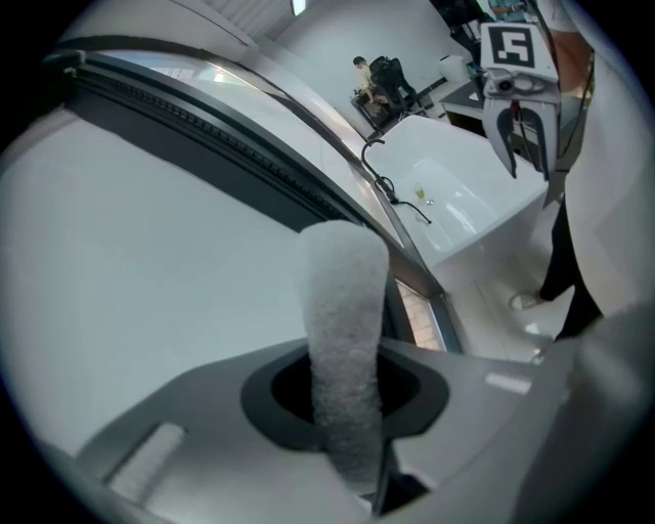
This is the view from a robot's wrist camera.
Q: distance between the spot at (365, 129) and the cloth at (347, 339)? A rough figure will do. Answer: 317 cm.
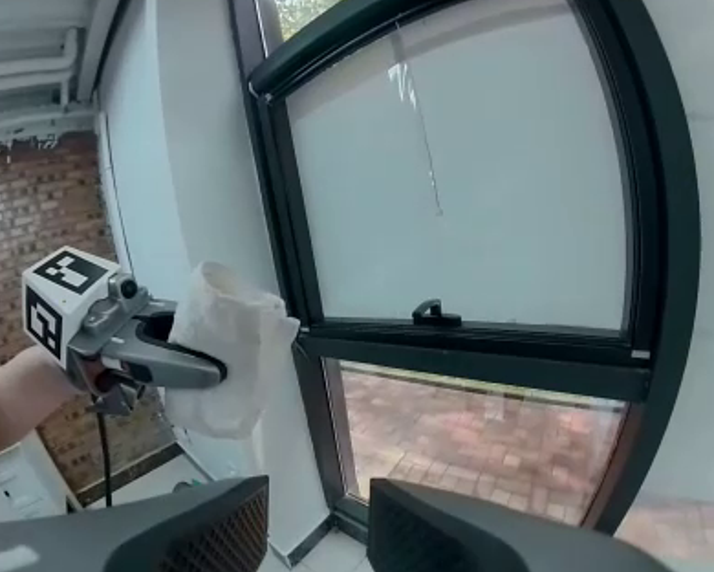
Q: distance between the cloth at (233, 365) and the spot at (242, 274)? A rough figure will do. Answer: 53 cm.
